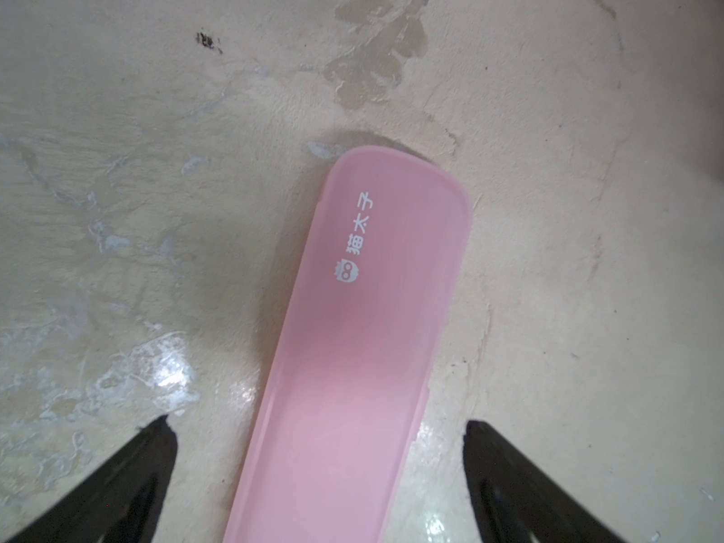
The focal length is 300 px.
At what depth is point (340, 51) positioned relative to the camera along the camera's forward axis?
14.6cm

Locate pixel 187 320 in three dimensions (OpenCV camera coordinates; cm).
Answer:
(-8.2, 2.1, 13.3)

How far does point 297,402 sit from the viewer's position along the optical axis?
0.132m

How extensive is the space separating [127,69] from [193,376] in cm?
13.2

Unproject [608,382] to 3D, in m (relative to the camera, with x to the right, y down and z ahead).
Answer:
(0.148, 0.063, 0.208)

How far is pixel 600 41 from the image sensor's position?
0.621 feet

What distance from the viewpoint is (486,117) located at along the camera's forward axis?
0.171 m

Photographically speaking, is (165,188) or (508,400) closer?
(165,188)

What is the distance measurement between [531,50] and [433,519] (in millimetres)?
248

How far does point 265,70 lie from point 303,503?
188mm

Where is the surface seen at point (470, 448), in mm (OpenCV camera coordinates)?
(33, 52, 102)

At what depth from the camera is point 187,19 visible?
124 millimetres

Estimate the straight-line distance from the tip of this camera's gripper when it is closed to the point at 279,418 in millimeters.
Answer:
45

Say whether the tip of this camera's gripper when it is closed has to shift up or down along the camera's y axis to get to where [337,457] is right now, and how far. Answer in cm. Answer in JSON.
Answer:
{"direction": "down", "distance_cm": 3.1}

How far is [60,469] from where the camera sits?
121mm

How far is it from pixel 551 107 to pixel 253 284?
0.613 ft

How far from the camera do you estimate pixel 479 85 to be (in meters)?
0.169

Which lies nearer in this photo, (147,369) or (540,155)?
(147,369)

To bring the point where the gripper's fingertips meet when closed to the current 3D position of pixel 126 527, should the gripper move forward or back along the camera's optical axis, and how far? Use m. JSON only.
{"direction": "back", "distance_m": 0.025}

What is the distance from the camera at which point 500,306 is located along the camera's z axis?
181 mm

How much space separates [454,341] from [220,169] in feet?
0.479

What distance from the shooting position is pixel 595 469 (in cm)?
20.9

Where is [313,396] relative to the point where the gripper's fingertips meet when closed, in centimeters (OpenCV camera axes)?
(-1.0, 0.3, 3.9)

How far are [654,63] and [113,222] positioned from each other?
30.8 cm
